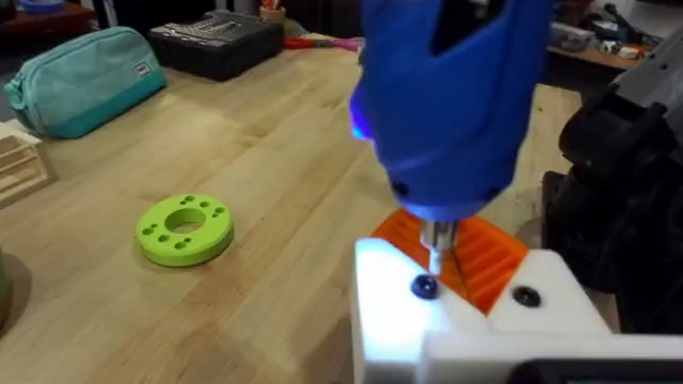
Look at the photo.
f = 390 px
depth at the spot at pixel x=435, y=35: 83 millimeters
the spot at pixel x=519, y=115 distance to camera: 89 millimeters
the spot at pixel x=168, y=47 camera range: 703 millimeters
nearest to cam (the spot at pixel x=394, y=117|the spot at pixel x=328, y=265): the spot at pixel x=394, y=117
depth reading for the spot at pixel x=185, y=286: 345 millimeters
